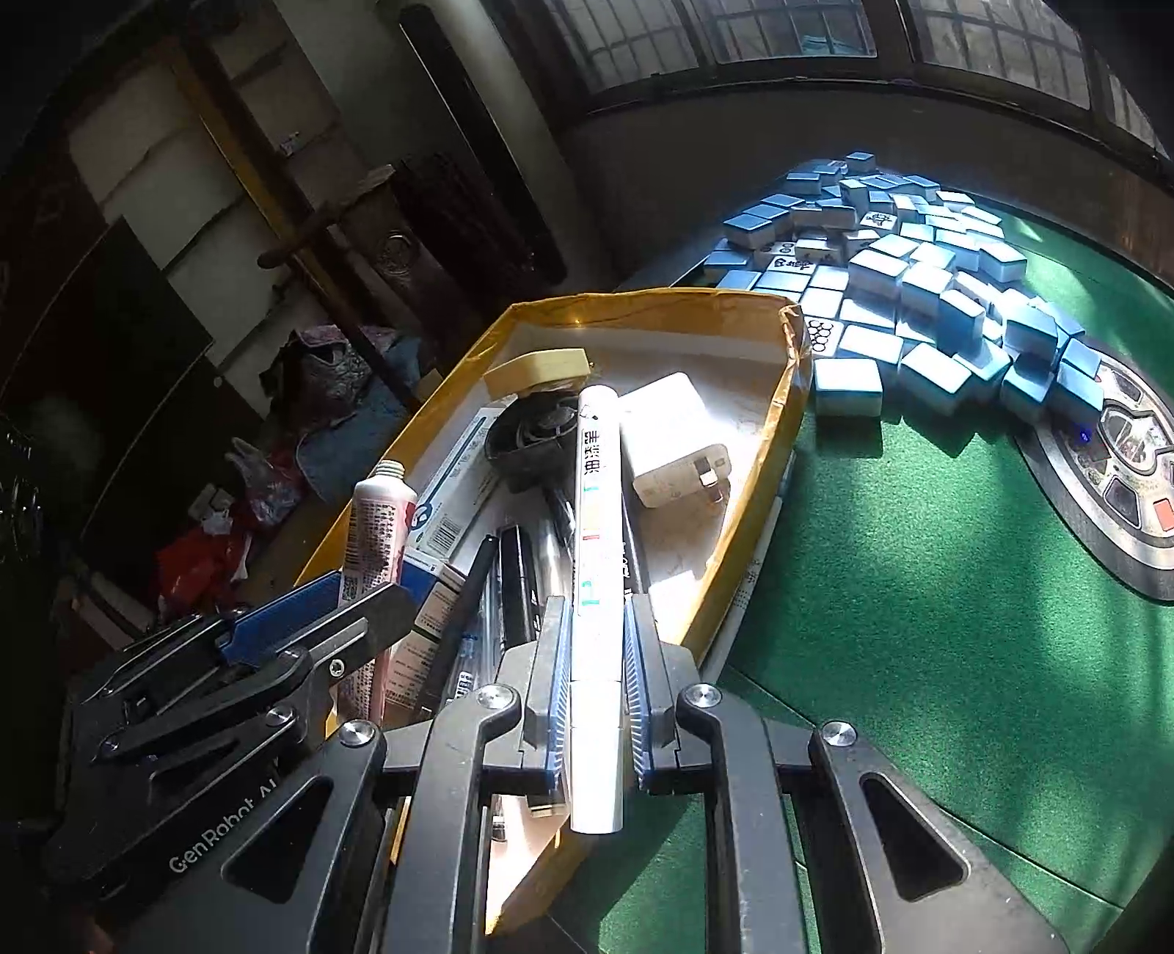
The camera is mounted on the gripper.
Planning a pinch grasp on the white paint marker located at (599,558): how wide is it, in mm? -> 14 millimetres.
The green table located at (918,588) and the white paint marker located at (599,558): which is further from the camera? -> The green table.
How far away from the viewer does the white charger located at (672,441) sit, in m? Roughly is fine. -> 0.20 metres.
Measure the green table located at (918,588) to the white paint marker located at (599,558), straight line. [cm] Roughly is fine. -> 15 centimetres.
